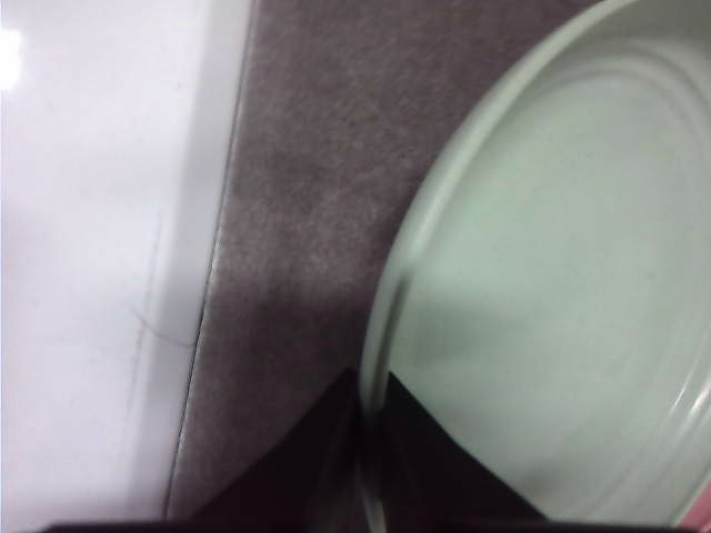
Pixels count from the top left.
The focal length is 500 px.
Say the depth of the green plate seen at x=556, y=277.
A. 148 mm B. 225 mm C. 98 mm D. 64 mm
A

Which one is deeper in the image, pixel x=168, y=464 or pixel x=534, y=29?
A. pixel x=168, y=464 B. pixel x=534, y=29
B

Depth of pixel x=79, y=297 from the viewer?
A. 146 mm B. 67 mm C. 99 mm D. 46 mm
A

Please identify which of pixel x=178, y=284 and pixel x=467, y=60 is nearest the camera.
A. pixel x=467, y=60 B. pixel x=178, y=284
B

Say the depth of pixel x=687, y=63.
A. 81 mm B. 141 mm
B

